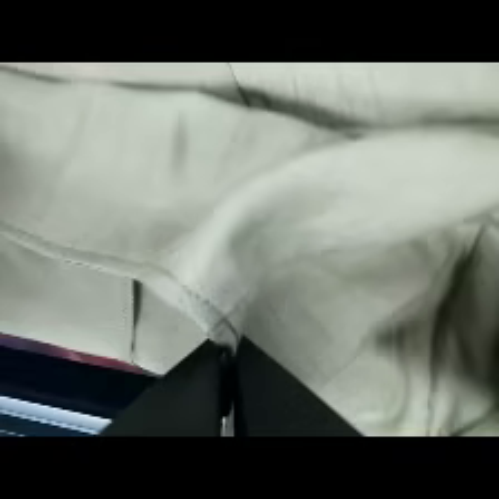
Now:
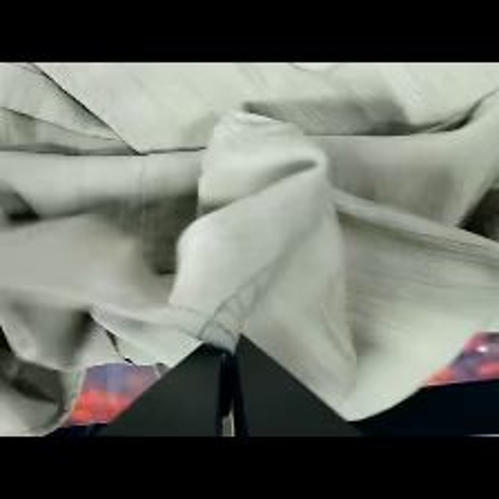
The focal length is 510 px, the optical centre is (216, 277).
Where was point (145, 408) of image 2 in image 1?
on the gripper
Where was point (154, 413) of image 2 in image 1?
on the gripper
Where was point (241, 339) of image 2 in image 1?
on the gripper
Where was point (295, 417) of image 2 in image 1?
on the gripper
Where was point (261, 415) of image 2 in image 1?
on the gripper
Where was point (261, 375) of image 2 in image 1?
on the gripper
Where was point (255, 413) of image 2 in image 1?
on the gripper
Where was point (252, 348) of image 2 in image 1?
on the gripper
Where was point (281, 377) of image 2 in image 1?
on the gripper
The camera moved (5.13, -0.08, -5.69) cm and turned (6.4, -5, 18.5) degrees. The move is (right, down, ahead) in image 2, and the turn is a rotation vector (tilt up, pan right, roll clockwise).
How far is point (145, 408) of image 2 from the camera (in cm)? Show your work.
In image 1: it moves with the camera, so can't triangulate
Estimated depth ≈ 10.9 cm
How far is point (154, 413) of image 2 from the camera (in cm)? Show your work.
In image 1: it moves with the camera, so can't triangulate
Estimated depth ≈ 10.6 cm
